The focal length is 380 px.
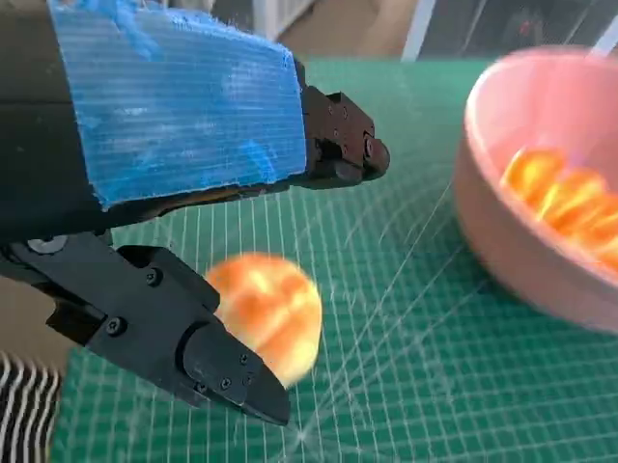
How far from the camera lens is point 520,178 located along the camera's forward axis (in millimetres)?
247

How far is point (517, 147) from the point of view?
285mm

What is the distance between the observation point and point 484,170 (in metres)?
0.18

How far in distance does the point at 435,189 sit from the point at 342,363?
0.16 meters

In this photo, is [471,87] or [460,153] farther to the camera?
[471,87]

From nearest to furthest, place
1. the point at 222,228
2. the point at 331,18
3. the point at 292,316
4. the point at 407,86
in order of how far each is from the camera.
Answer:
the point at 292,316, the point at 222,228, the point at 407,86, the point at 331,18

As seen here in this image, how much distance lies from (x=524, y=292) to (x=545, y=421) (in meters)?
0.08

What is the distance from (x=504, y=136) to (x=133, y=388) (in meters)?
0.29

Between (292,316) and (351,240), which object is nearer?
(292,316)

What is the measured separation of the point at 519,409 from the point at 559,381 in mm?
35

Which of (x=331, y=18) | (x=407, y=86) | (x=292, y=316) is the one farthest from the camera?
(x=331, y=18)

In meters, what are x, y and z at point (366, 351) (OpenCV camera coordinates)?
(0.035, 0.071, 0.227)

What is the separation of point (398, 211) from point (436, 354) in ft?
0.36

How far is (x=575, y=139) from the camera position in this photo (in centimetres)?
28.2

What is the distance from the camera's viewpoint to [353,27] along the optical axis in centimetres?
153.7

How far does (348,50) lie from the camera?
4.718 feet

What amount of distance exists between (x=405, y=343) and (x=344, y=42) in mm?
1481

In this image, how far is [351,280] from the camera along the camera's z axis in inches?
10.02

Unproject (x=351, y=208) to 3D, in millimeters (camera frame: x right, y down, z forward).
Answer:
(34, -19, 290)

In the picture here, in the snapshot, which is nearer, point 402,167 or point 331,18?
point 402,167

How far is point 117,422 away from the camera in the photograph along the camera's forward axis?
19.5 centimetres

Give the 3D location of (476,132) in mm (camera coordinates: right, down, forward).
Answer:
(89, -54, 199)

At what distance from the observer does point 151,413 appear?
0.653 ft
